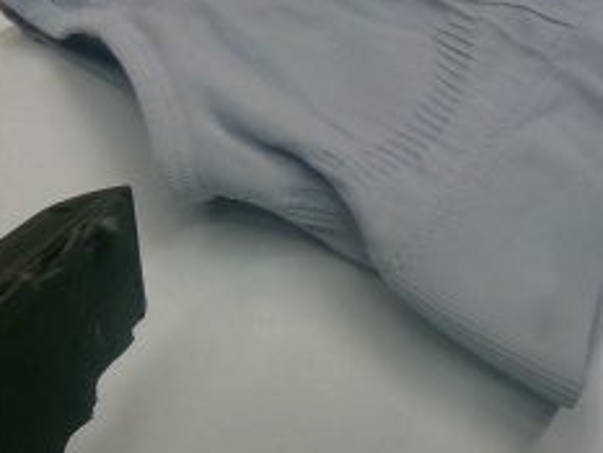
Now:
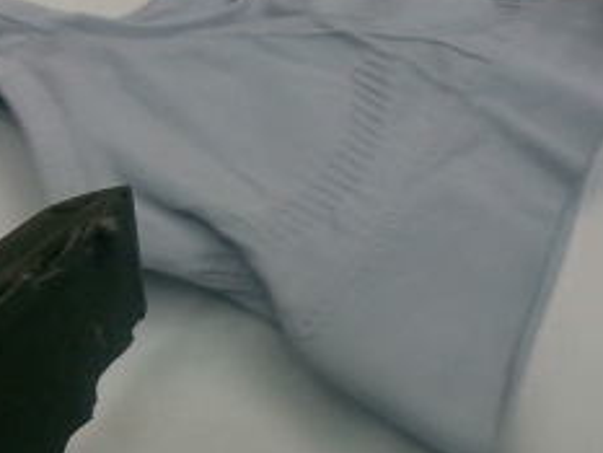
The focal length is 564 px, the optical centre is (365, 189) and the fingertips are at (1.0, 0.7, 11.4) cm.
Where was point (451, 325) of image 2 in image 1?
[537, 271]
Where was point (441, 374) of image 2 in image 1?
[528, 313]
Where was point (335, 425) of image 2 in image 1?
[418, 358]
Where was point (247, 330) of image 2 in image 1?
[329, 268]
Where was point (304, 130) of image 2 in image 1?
[388, 83]
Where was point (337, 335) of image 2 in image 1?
[426, 268]
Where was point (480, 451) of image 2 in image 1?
[569, 388]
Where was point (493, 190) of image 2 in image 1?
[576, 149]
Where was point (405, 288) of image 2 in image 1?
[491, 232]
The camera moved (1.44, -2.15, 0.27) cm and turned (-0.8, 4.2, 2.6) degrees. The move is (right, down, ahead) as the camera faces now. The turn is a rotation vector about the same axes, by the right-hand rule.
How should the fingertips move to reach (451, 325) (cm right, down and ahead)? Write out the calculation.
Match in image 1: (537, 271)
Lens distortion: small
Without the rotation = (537, 271) rotated by (0.8, -4.2, -2.6) degrees = (496, 255)
Shift in y = 255 - 325 = -70 px
Pixels from centre = 255 - 189 = 66 px
Depth = (focal length · move down - pixels from centre · move ahead) / shift = (564 · (-2.15) - 66 · 0.27) / (-70) = (-1212.6 - 17.82) / (-70) = -1230.42 / (-70) = 17.6 cm
Right of the camera = (x - centre x) · depth / focal length = (451 - 365) · 17.6 / 564 = 2.7 cm
Down from the camera = (y - centre y) · depth / focal length = (325 - 189) · 17.6 / 564 = 4.2 cm
From the fingertips = (right, down, depth) - fingertips = (2.7, 4.2, 17.6) - (1.0, 0.7, 11.4) = (1.7, 3.5, 6.2) cm
Between the fingers? no
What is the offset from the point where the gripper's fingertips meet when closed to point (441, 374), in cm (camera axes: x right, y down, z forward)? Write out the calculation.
Match in image 1: (528, 313)
Lens distortion: small
Without the rotation = (528, 313) rotated by (0.8, -4.2, -2.6) degrees = (489, 296)
Shift in y = 296 - 374 = -78 px
Pixels from centre = 296 - 189 = 107 px
Depth = (focal length · move down - pixels from centre · move ahead) / shift = (564 · (-2.15) - 107 · 0.27) / (-78) = (-1212.6 - 28.89) / (-78) = -1241.49 / (-78) = 15.9 cm
Right of the camera = (x - centre x) · depth / focal length = (441 - 365) · 15.9 / 564 = 2.1 cm
Down from the camera = (y - centre y) · depth / focal length = (374 - 189) · 15.9 / 564 = 5.2 cm
From the fingertips = (right, down, depth) - fingertips = (2.1, 5.2, 15.9) - (1.0, 0.7, 11.4) = (1.1, 4.5, 4.5) cm
Between the fingers? no
